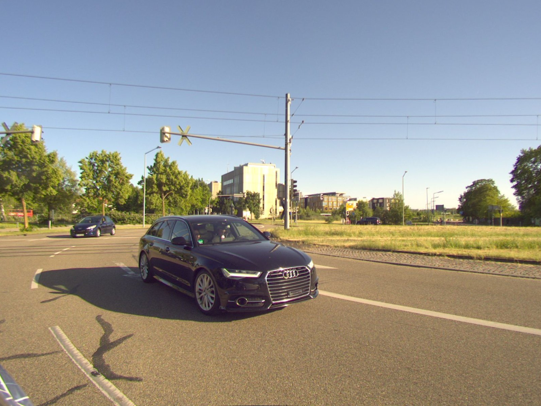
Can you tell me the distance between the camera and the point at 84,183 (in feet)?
121

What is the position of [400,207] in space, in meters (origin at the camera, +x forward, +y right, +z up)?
(74.39, 28.28, -0.87)

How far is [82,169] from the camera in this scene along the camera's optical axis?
1511 inches

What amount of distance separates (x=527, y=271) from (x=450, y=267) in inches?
60.8

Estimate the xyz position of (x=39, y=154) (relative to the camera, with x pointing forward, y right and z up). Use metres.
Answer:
(28.95, -20.21, 4.09)

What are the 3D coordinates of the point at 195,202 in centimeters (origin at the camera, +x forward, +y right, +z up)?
(7210, -1611, 20)

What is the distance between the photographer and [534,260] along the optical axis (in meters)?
9.17

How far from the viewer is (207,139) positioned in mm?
19943

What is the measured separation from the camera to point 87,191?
130 feet

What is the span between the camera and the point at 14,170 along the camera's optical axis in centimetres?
2865

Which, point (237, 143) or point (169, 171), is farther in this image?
point (169, 171)

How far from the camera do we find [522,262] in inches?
360

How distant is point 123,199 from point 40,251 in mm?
26768

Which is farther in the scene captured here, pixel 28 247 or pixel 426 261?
pixel 28 247

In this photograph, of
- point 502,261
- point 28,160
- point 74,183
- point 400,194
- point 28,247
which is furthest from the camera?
point 400,194

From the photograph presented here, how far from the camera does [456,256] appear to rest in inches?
410

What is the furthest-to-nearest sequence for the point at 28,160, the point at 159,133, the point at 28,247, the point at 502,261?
the point at 28,160 > the point at 159,133 > the point at 28,247 > the point at 502,261

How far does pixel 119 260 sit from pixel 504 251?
12.3m

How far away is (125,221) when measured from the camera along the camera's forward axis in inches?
2209

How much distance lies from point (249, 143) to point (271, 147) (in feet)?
4.57

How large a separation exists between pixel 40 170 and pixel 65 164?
16.4 metres

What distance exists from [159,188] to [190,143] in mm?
31319
